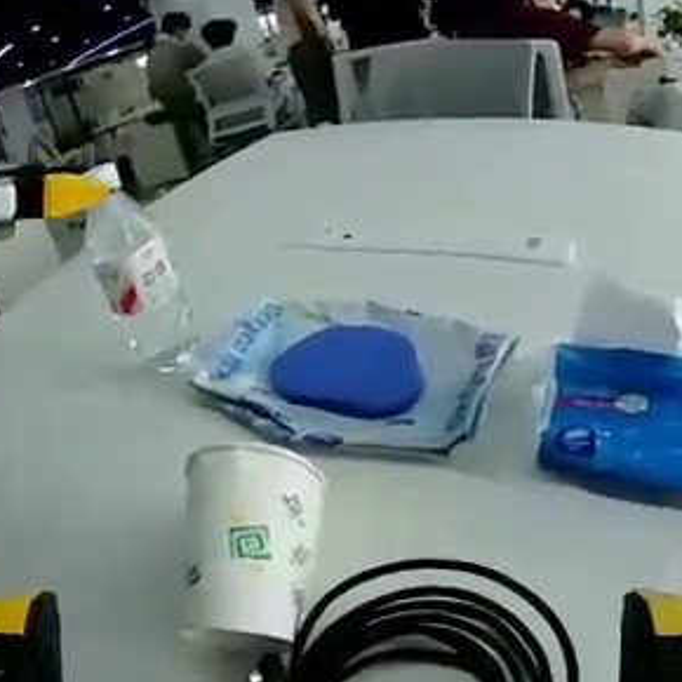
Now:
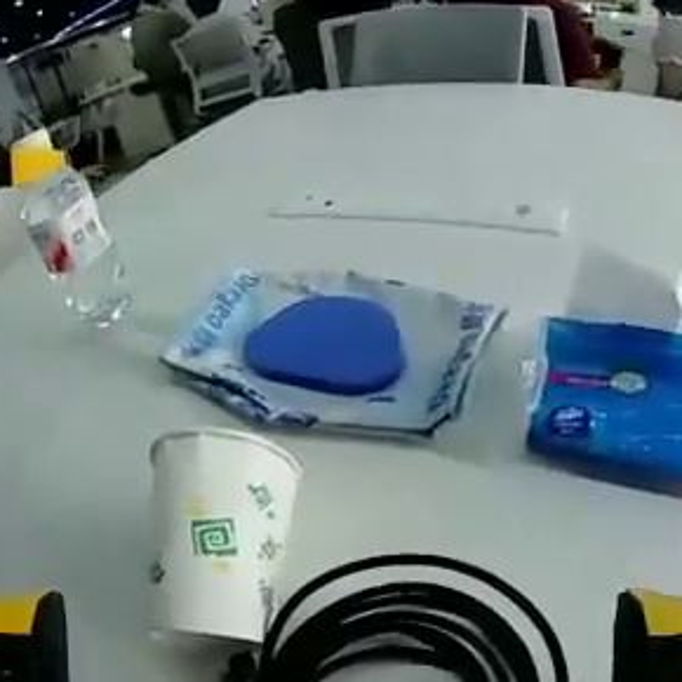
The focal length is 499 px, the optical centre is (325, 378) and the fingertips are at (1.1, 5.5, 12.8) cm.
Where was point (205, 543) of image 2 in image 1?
[241, 548]
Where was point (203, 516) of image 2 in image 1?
[239, 523]
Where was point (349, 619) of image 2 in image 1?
[373, 622]
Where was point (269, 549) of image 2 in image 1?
[299, 555]
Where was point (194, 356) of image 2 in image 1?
[221, 379]
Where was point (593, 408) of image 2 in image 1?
[599, 427]
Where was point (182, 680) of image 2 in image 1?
[212, 679]
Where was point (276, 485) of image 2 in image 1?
[306, 496]
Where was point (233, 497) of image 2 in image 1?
[268, 506]
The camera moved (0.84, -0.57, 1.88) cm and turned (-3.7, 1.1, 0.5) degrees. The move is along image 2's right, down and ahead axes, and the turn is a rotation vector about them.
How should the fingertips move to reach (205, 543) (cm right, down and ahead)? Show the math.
Match in image 1: (241, 548)
Lens distortion: too large to triangulate
Depth ~ 18.1 cm
Right of the camera ~ -4.6 cm
Down from the camera ~ 6.4 cm
From the fingertips = (right, down, depth) - fingertips = (-4.6, 6.4, 18.1) - (1.1, 5.5, 12.8) = (-5.7, 0.9, 5.3) cm
Would closing now pinch that exact spot? no
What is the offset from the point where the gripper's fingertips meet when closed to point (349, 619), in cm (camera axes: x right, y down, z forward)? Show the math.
Match in image 1: (373, 622)
Lens distortion: significant, but it mostly cancels in the depth
With the camera's turn undone = (373, 622) rotated by (3.7, -1.1, -0.5) degrees = (364, 583)
Shift in y = 583 - 619 = -36 px
Pixels from centre = 583 - 378 = 205 px
Depth = (focal length * move down - pixels from centre * move ahead) / shift = (499 * (-0.57) - 205 * 1.88) / (-36) = (-284.43 - 385.4) / (-36) = -669.83 / (-36) = 18.6 cm
Right of the camera ~ 0.9 cm
Down from the camera ~ 9.8 cm
From the fingertips = (right, down, depth) - fingertips = (0.9, 9.8, 18.6) - (1.1, 5.5, 12.8) = (-0.2, 4.3, 5.8) cm
Would closing now pinch that exact spot? no
